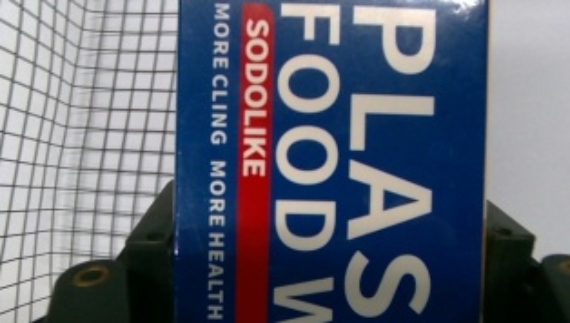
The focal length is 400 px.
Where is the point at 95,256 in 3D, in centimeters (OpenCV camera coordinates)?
(-11.8, 5.9, 24.1)

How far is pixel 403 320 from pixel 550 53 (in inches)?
8.95

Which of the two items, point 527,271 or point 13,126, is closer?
point 527,271

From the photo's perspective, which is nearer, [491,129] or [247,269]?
[247,269]

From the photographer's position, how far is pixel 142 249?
0.065 metres

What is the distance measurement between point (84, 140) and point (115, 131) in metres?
0.022

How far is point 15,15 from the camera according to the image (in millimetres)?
269

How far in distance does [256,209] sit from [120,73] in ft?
0.750

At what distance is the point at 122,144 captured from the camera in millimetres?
248

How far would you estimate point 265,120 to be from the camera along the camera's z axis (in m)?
0.059

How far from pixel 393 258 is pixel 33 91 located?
0.914ft

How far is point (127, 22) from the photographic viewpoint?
257mm

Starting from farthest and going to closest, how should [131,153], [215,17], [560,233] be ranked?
[131,153] → [560,233] → [215,17]

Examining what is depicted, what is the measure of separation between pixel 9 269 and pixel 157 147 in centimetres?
12.3

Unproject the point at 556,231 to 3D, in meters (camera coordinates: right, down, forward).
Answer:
(0.147, 0.038, 0.214)

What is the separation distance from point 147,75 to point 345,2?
21.8 centimetres

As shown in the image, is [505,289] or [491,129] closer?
[505,289]

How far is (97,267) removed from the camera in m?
0.065

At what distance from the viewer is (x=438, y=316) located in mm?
59

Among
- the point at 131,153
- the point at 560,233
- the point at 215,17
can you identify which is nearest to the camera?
the point at 215,17

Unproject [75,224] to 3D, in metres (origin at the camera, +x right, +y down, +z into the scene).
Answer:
(-0.132, 0.039, 0.245)

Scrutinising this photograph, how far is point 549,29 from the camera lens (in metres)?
0.226

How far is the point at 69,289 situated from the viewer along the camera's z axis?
59mm
